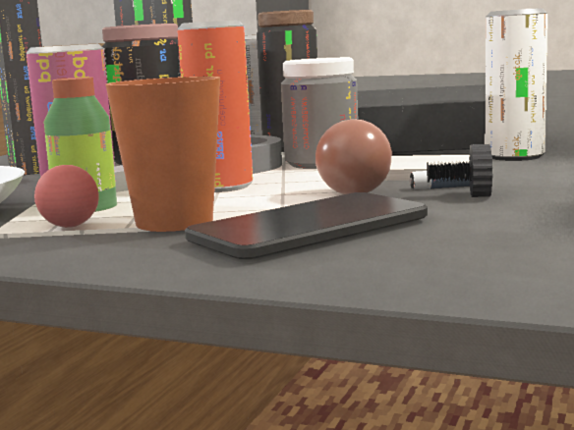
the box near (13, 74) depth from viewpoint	79 cm
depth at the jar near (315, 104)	72 cm
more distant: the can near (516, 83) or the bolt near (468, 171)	the can
